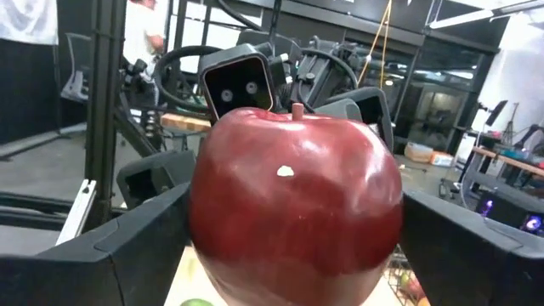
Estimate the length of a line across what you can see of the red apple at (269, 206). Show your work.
True size ~ 6.5 cm
Opposite edges: (189, 206), (400, 206)
Size in the image = 400 - 189 = 211 px
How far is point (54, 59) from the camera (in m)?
2.78
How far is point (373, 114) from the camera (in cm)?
19.7
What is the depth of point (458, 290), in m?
0.07
